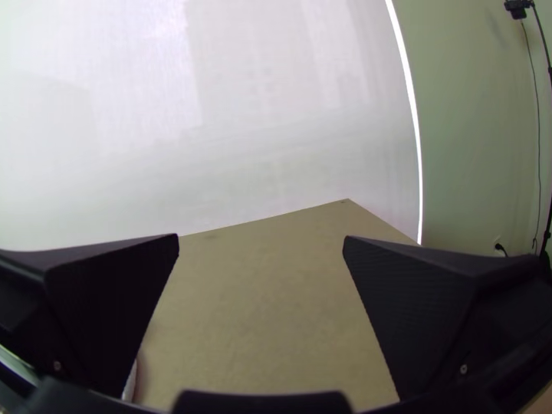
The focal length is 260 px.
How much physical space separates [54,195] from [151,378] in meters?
0.56

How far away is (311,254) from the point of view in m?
0.39

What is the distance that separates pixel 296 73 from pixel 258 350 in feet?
1.78

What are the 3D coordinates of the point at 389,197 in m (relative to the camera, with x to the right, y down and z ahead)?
(0.311, -0.020, 0.674)

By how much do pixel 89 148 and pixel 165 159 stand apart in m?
0.20

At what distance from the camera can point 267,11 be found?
486 millimetres

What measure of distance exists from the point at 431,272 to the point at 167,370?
0.26 m

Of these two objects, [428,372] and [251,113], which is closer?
[428,372]

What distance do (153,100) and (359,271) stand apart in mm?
559

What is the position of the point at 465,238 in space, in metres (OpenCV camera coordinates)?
(0.578, 0.116, 0.650)

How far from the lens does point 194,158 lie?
1.792 ft

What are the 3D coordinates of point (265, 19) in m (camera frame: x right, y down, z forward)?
(-0.019, -0.426, 0.491)

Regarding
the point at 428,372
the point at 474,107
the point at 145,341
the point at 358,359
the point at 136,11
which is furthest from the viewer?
the point at 474,107

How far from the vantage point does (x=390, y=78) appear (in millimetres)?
588

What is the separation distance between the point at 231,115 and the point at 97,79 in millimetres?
340

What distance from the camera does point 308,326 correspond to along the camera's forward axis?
25.4 centimetres

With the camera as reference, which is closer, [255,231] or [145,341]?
[145,341]

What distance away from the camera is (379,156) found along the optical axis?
2.082ft

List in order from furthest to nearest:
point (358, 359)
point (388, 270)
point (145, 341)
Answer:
1. point (145, 341)
2. point (358, 359)
3. point (388, 270)

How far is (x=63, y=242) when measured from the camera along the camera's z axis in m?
0.53

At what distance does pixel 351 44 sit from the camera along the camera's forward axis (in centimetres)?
54.4

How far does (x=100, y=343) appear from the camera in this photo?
52mm

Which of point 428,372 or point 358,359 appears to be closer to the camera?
point 428,372
